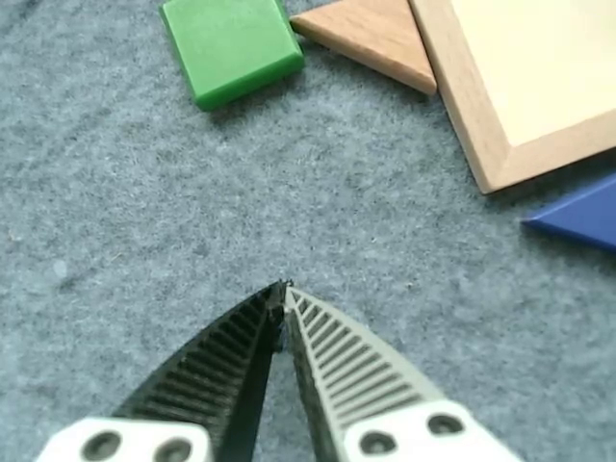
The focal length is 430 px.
<question>Find the distance between the point at column 15, row 88 and the camera. (Unit: mm) Number only.</question>
<answer>148</answer>
<question>how far away is the point at column 607, row 60 from the camera in this shot
(Unit: mm) Number only.</question>
<answer>124</answer>
<question>the depth at the point at column 430, row 269 (mm)? Number only.</question>
<answer>130</answer>
<question>Tell me the distance from the viewpoint to the point at column 597, row 428. (Unit: mm) Number only.</question>
<answer>122</answer>
<question>Could you estimate how far the point at column 234, row 143 is from the camera (mm)? Number only.</question>
<answer>139</answer>
<question>Depth of the point at column 475, row 81 from the viewer (mm)? Number only.</question>
<answer>124</answer>
<question>Give an estimate of the distance between the point at column 597, row 428 and the point at column 234, row 143. (Unit: mm) Number only.</question>
<answer>135</answer>
<question>Depth reading at the point at column 597, row 297 (mm)? Number only.</question>
<answer>124</answer>
